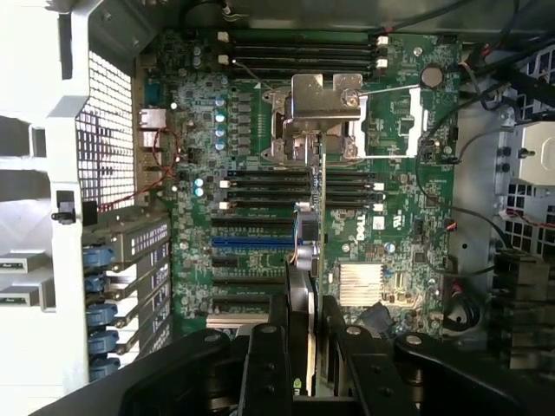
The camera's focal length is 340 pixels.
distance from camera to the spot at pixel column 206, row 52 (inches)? 12.9 inches
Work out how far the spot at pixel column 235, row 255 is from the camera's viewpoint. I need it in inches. 13.8 inches
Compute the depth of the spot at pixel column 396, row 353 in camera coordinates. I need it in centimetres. 10.1 centimetres
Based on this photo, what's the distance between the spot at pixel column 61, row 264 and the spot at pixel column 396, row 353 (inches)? 7.3 inches
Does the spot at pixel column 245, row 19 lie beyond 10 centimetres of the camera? Yes
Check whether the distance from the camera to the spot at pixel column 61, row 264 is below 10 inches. Yes
